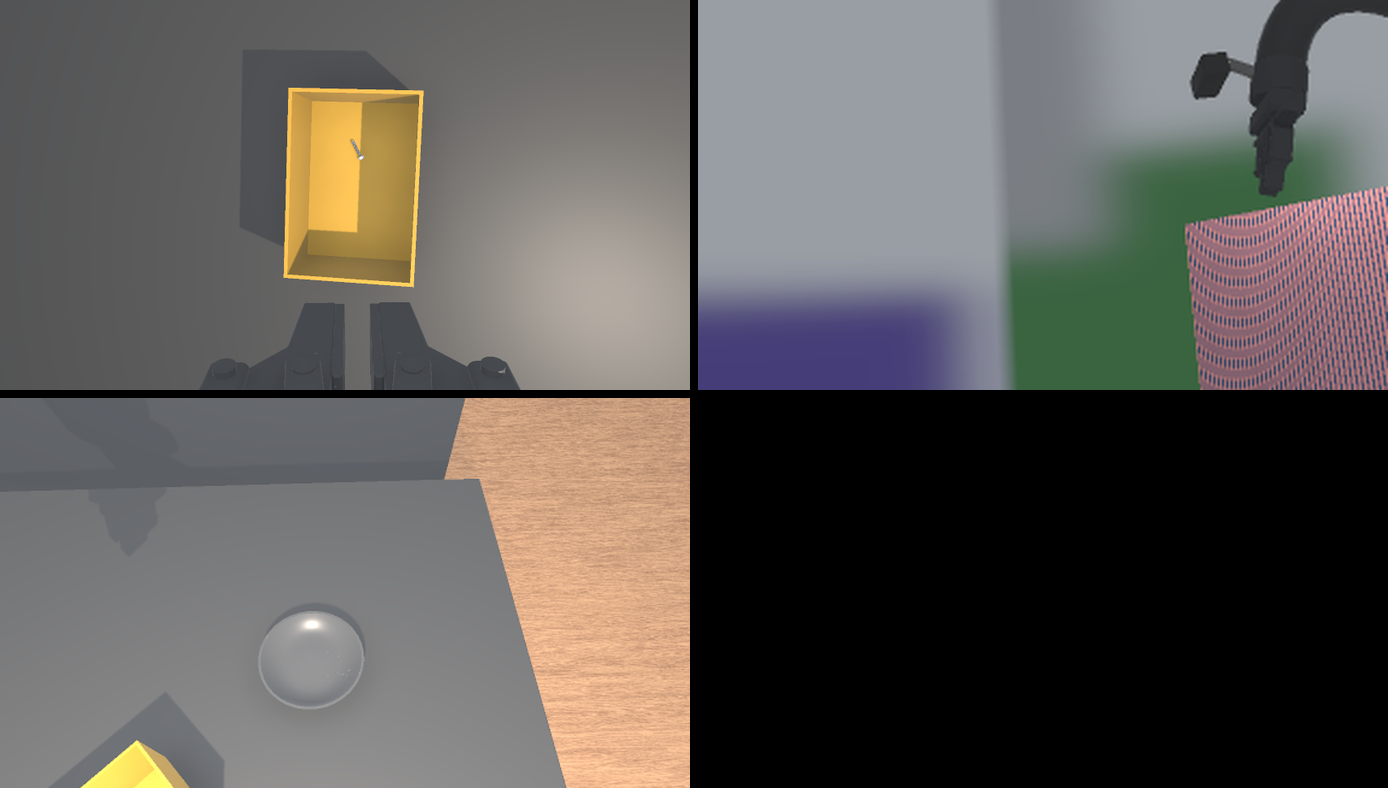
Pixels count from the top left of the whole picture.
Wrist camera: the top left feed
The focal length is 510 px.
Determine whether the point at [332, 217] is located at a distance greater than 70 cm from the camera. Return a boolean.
false
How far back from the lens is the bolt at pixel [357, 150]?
45.3 cm
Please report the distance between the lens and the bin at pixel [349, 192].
46.1 cm
